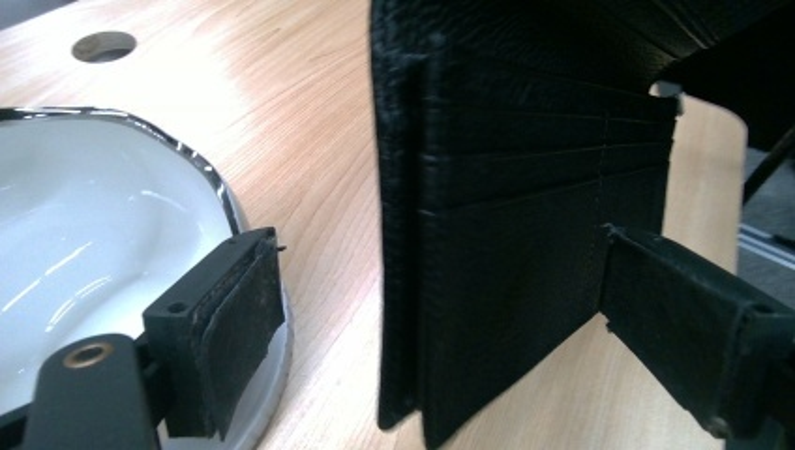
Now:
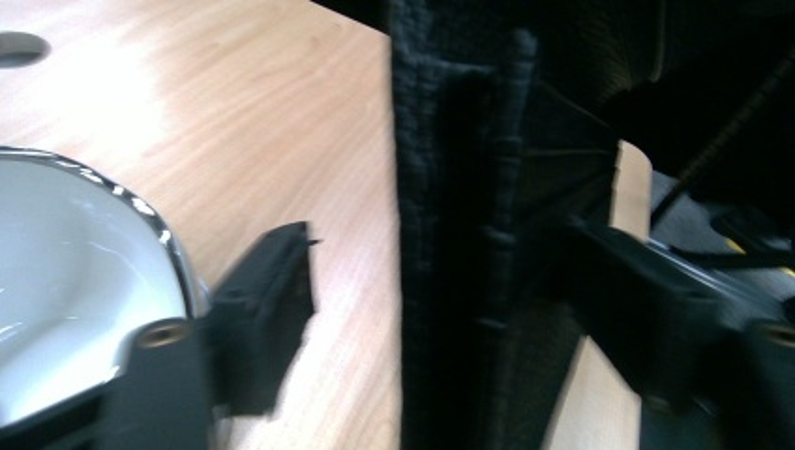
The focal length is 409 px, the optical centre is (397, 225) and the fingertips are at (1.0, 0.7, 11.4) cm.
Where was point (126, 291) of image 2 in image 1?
[194, 248]
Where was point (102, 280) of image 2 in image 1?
[174, 237]
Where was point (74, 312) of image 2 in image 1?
[149, 268]
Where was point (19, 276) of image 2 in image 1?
[100, 231]
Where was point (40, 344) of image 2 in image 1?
[116, 298]
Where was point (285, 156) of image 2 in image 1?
[341, 130]
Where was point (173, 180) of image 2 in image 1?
[237, 154]
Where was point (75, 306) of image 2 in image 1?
[151, 263]
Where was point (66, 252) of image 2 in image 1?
[142, 209]
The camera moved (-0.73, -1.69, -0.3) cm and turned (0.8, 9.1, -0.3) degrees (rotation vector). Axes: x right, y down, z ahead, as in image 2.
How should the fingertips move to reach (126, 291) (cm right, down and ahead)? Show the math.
Same point in image 1: (194, 248)
Lens distortion: small
Corrected for the turn = (194, 248) rotated by (-0.8, -9.1, 0.3) degrees = (105, 255)
Disparity in y = 255 − 291 = -36 px
Pixels from centre = 255 − 225 = 30 px
Depth = (focal length × move down − pixels from centre × move ahead) ÷ disparity = (409 × (-1.69) − 30 × (-0.3)) ÷ (-36) = (-691.21 − (-9)) ÷ (-36) = -682.21 ÷ (-36) = 19.0 cm
Right of the camera ≈ -12.8 cm
Down from the camera ≈ 3.1 cm
Offset = (right, down, depth) − fingertips = (-12.8, 3.1, 19.0) − (1.0, 0.7, 11.4) = (-13.8, 2.4, 7.6) cm
If I closed now, would that point be between the fingertips? no
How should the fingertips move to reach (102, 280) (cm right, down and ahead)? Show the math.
Same point in image 1: (174, 237)
Lens distortion: small
Corrected for the turn = (174, 237) rotated by (-0.8, -9.1, 0.3) degrees = (81, 243)
Disparity in y = 243 − 280 = -37 px
Pixels from centre = 243 − 225 = 18 px
Depth = (focal length × move down − pixels from centre × move ahead) ÷ disparity = (409 × (-1.69) − 18 × (-0.3)) ÷ (-37) = (-691.21 − (-5.4)) ÷ (-37) = -685.81 ÷ (-37) = 18.5 cm
Right of the camera ≈ -13.6 cm
Down from the camera ≈ 2.5 cm
Offset = (right, down, depth) − fingertips = (-13.6, 2.5, 18.5) − (1.0, 0.7, 11.4) = (-14.6, 1.8, 7.1) cm
If I closed now, would that point be between the fingertips? no
